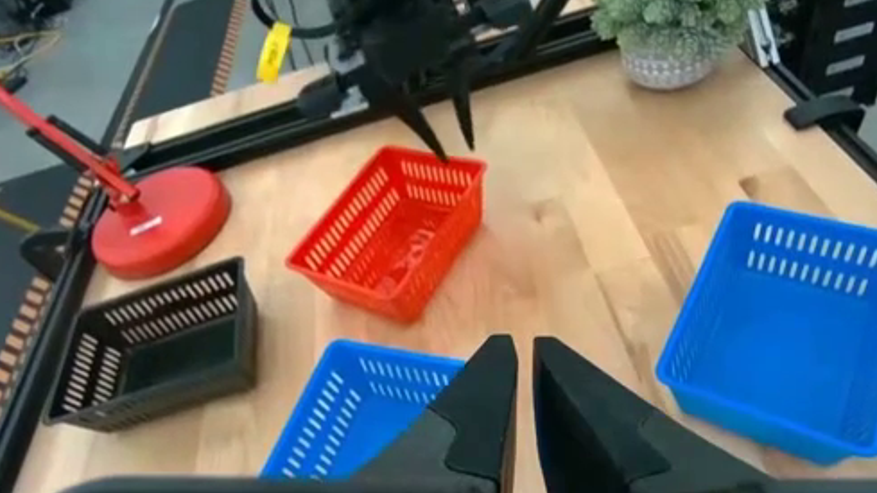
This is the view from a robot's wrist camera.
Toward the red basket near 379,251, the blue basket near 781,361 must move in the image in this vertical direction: up.
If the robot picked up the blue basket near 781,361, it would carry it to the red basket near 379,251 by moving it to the left in the frame.
